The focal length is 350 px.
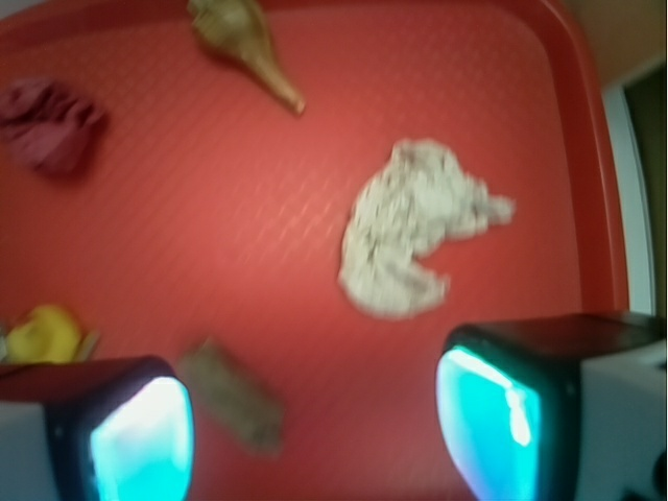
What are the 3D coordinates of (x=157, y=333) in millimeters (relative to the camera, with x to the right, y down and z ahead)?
(-82, 40, 174)

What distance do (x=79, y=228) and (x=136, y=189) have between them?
0.036 m

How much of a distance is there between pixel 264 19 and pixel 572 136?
0.595 feet

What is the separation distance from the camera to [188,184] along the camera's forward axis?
17.8 centimetres

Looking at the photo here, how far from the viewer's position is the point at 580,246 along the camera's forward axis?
7.18 inches

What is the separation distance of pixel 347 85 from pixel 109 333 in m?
0.182

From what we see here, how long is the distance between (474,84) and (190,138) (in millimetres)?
160

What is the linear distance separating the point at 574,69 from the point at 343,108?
12.9 cm

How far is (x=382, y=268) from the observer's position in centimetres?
17.4

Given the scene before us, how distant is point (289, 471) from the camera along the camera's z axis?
174 mm

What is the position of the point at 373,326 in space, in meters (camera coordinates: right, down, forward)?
(0.029, 0.037, 0.179)

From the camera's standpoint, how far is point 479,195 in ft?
0.590

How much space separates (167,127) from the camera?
0.179 m

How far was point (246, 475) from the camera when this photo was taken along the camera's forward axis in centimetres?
17.3

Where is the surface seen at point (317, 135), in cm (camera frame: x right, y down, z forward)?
(0.0, -6.4, 18.3)

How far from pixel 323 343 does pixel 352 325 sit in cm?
1.8

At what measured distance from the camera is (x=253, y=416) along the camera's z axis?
0.164 m

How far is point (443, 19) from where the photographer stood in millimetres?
189
